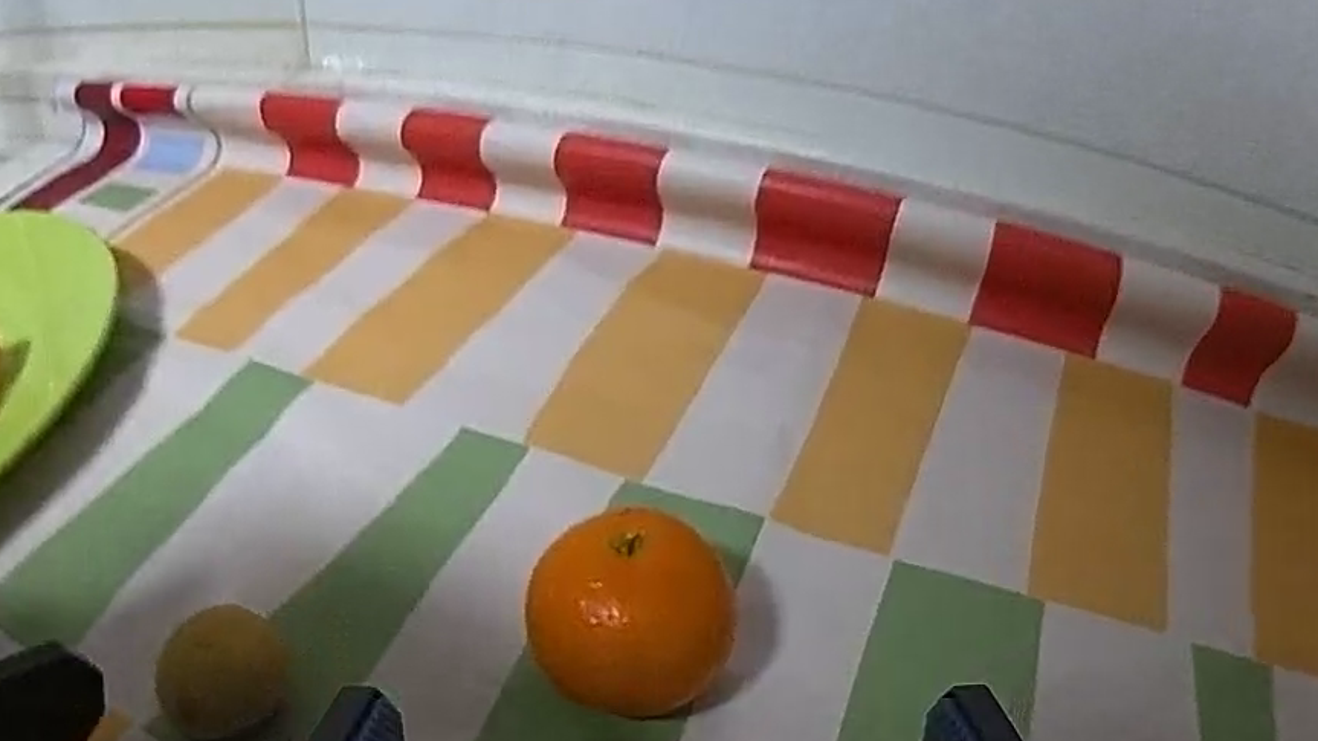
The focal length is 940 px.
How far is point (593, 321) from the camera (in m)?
0.287
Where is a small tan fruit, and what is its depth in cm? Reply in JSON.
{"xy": [220, 663], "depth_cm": 16.4}
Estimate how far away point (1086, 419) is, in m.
0.260
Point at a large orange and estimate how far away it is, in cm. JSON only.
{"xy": [628, 608], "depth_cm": 17.0}
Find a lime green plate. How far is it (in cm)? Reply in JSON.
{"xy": [41, 278], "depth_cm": 28.4}
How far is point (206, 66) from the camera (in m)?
0.363
